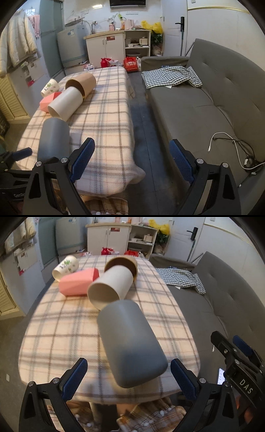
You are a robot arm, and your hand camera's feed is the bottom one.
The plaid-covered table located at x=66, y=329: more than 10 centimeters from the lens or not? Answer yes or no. yes
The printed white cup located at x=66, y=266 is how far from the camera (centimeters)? I'd say 23.2 centimeters.
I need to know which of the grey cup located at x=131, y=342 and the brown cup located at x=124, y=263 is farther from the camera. Farther: the brown cup
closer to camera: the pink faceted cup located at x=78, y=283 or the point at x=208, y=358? Going with the pink faceted cup located at x=78, y=283.
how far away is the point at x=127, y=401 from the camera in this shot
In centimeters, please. About 12.3 centimeters from the camera.
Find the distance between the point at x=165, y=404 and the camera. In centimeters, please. I'd estimate 18.3 centimeters.
